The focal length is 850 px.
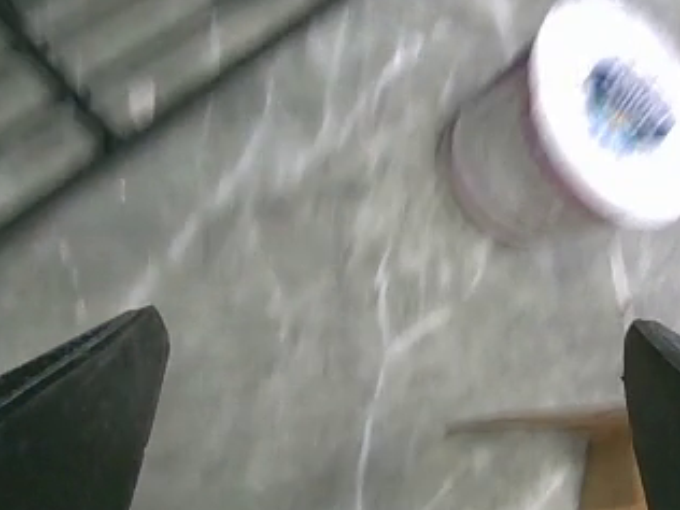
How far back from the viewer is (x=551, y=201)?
0.800 ft

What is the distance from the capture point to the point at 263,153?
0.843ft

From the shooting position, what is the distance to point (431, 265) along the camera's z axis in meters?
0.276

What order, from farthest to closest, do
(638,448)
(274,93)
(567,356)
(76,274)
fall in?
1. (567,356)
2. (274,93)
3. (76,274)
4. (638,448)

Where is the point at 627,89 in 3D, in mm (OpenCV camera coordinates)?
(89, -51, 252)

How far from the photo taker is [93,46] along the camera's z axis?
23.9cm

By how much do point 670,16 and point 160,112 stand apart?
0.257 m

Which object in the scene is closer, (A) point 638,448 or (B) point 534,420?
(A) point 638,448

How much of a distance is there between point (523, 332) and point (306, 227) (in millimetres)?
87

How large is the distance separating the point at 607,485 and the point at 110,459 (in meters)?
0.198

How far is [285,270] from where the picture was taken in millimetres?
250

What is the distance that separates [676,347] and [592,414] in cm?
16.4

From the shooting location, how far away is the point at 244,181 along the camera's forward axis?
25.1 cm

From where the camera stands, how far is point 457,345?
0.273 m

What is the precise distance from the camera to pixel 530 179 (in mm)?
243

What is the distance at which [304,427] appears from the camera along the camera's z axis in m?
0.240

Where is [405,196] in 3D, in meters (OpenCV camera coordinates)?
(0.022, -0.019, 0.278)

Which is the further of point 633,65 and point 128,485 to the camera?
point 633,65

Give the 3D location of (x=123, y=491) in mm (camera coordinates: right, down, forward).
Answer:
(-34, 37, 138)

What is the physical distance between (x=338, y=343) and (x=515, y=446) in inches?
2.80

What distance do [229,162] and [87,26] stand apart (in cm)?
5.3

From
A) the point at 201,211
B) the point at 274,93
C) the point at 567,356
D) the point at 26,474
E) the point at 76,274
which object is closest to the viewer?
the point at 26,474

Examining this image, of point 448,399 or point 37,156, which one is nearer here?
point 37,156
